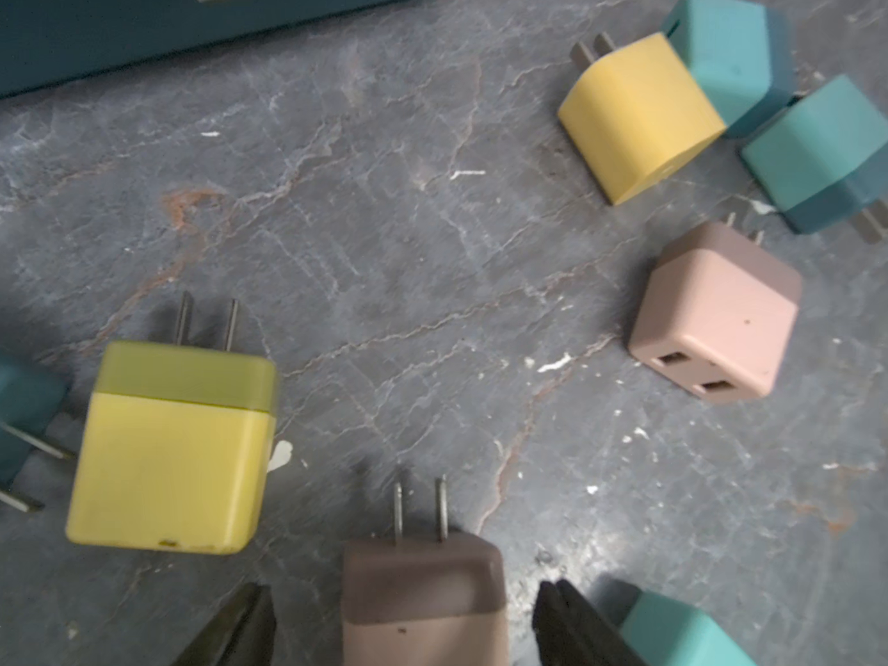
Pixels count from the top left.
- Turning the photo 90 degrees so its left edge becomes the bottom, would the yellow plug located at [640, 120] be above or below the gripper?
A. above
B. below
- A
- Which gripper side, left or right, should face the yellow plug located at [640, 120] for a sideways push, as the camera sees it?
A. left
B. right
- B
